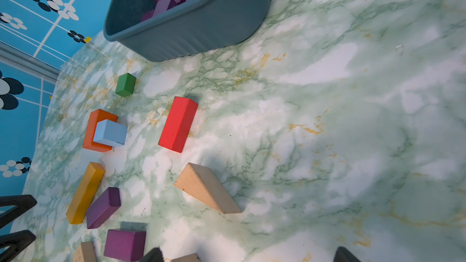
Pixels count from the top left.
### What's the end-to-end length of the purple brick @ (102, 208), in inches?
I'd say 2.6 inches.

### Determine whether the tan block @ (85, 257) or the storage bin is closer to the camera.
The storage bin, by the look of it.

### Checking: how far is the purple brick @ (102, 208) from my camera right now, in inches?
9.7 inches, roughly.

